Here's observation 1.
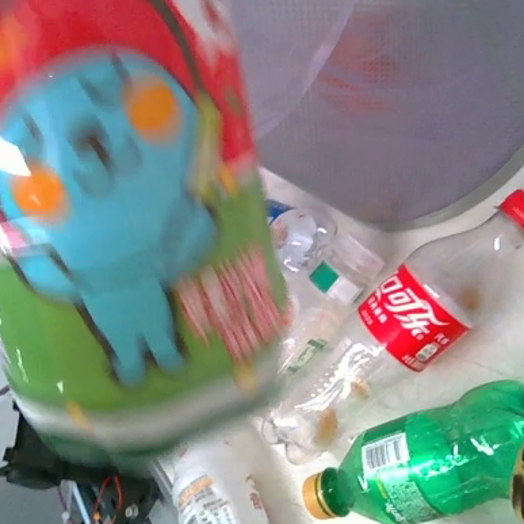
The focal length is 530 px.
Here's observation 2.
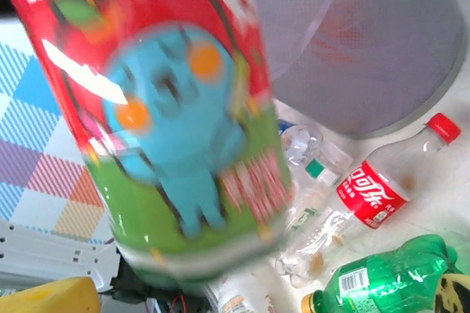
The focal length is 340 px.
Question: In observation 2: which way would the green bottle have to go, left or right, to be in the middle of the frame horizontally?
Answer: left

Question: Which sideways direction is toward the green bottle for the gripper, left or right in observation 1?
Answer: right

